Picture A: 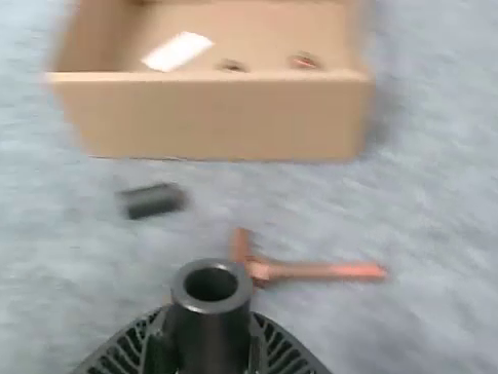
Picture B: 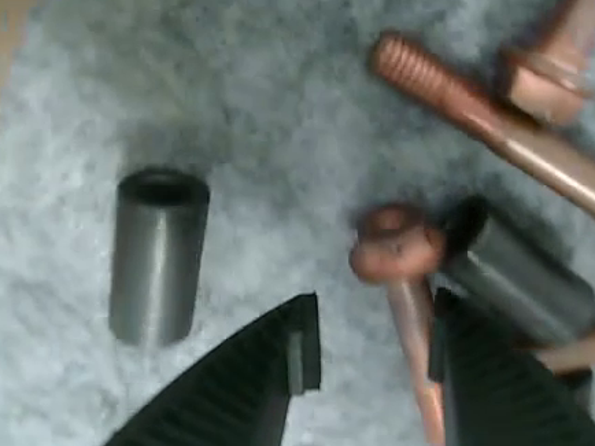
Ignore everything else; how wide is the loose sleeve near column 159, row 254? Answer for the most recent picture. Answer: ~0.017 m
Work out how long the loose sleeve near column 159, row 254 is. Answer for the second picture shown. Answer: ~0.037 m
